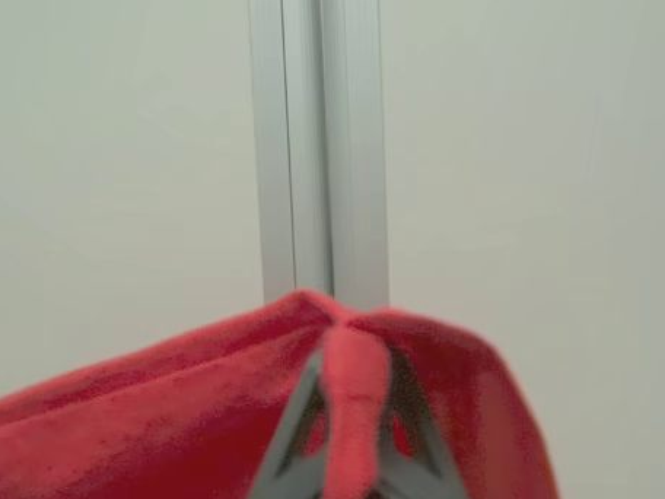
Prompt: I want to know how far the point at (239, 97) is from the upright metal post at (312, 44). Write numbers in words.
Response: five centimetres

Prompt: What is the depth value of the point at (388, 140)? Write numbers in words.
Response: thirty-eight centimetres

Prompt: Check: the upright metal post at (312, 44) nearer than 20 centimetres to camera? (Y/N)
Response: N

